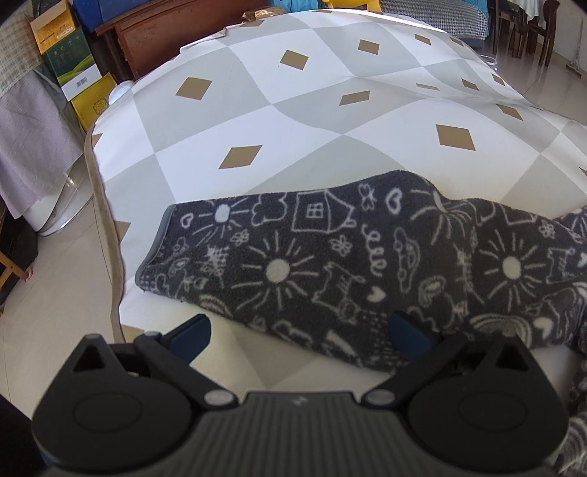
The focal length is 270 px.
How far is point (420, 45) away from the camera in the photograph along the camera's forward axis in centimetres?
47.2

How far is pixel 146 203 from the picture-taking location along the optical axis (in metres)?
0.295

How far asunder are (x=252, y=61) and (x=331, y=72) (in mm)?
146

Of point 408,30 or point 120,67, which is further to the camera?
point 120,67

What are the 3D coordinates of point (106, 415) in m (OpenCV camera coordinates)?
(-0.045, 0.038, 0.043)

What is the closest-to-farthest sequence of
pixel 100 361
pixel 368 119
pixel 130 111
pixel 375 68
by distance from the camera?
pixel 100 361 < pixel 368 119 < pixel 130 111 < pixel 375 68

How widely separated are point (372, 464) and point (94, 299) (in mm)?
715

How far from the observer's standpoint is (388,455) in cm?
4.1

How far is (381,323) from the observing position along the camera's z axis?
139mm

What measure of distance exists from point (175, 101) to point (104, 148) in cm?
13.0

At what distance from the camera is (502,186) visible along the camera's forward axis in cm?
20.3

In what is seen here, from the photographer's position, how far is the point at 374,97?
33.4 cm

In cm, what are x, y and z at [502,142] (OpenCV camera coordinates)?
(23.9, -13.0, 23.7)

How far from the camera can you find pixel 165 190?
30.3 cm

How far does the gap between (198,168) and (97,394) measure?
0.312 meters

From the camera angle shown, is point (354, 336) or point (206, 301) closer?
point (354, 336)

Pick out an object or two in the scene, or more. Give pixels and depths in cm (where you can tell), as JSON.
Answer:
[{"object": "brown wooden cabinet", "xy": [172, 33]}, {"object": "counter", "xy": [256, 121], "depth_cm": 35.6}]

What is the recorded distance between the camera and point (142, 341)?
8.1cm
